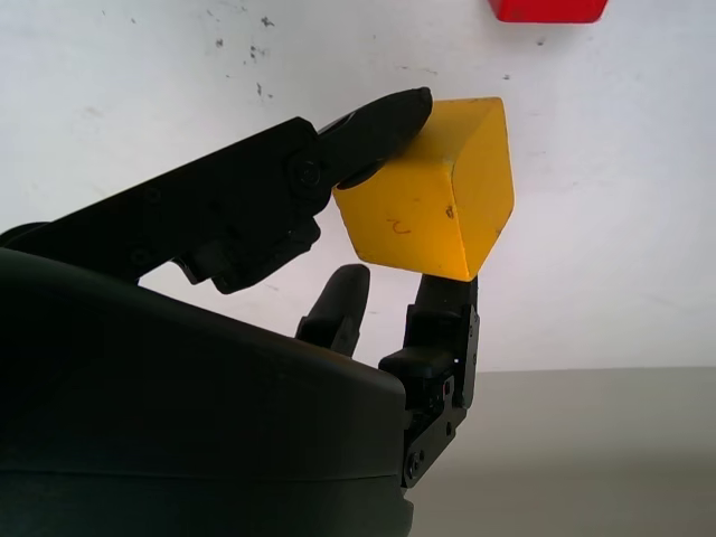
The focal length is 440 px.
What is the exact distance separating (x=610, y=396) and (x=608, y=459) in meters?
0.12

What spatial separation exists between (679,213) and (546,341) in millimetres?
264

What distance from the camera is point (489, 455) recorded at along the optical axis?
733 millimetres

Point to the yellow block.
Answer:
[430, 206]

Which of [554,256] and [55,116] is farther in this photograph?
[554,256]

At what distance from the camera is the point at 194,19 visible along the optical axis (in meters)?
0.23

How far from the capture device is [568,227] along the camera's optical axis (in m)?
0.40

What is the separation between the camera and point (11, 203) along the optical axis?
33.8 cm

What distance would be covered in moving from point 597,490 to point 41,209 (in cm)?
86.1

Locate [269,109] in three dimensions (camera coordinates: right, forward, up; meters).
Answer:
(-0.063, 0.281, 0.103)

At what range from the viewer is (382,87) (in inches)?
10.72

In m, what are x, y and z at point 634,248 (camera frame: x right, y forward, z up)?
(0.262, 0.427, 0.020)

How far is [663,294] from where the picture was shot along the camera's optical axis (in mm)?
503

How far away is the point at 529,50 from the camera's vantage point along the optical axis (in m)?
0.26

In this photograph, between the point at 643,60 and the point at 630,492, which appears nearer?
the point at 643,60

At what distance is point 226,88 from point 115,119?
0.259 ft

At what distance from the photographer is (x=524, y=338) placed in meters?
0.59

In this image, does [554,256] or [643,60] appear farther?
[554,256]
